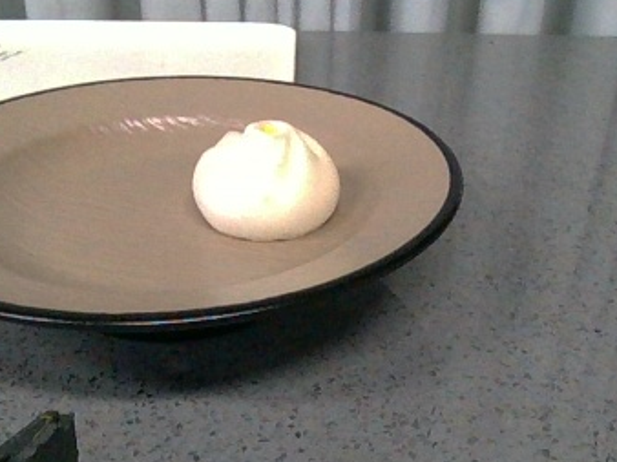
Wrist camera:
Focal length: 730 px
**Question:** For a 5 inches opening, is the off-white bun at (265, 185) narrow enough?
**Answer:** yes

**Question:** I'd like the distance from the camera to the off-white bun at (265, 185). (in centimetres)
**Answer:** approx. 26.8 centimetres

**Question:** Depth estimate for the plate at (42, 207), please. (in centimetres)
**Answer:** approx. 29.9 centimetres

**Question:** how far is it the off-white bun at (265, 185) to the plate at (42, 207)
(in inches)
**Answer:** approx. 3.9 inches

